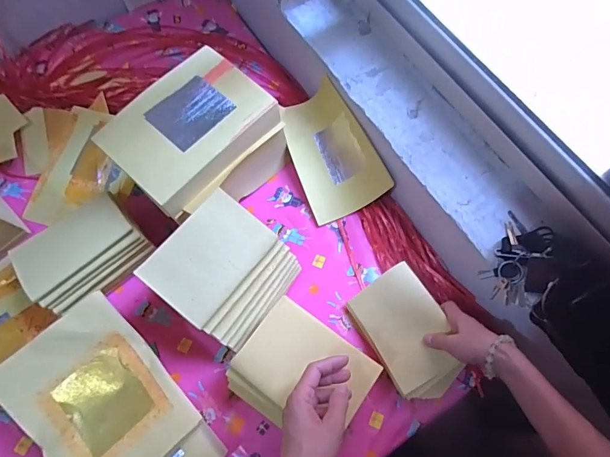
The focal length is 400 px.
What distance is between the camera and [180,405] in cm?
50.9

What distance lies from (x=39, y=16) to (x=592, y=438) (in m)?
1.102

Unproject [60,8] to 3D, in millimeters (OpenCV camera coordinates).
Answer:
(-490, -442, 826)

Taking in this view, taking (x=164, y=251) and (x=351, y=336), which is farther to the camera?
(x=351, y=336)

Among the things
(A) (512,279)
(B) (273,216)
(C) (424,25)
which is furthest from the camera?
(B) (273,216)

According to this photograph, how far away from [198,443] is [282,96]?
597mm

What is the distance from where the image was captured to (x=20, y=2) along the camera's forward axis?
2.546 feet

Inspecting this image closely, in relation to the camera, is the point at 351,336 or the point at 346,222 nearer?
the point at 351,336

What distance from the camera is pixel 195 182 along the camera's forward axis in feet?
1.903

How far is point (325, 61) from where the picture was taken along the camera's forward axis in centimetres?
66.0

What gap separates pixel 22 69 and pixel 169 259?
0.576 metres

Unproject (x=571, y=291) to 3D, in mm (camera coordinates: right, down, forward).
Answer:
(330, 78, 471)

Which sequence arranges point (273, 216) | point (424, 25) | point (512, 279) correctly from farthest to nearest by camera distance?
point (273, 216)
point (424, 25)
point (512, 279)

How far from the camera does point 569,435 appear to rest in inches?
15.01

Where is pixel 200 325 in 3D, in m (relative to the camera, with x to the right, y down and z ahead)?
(-0.135, 0.126, 0.524)

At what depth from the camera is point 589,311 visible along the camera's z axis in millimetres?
463

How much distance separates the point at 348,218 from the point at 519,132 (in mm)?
308

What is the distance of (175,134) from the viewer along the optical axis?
57.7 centimetres

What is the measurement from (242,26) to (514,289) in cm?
75.9

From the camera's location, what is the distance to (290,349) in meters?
0.518

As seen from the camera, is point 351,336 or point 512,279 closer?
point 512,279

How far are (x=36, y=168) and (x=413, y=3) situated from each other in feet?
2.290

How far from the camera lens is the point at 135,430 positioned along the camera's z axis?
500 mm
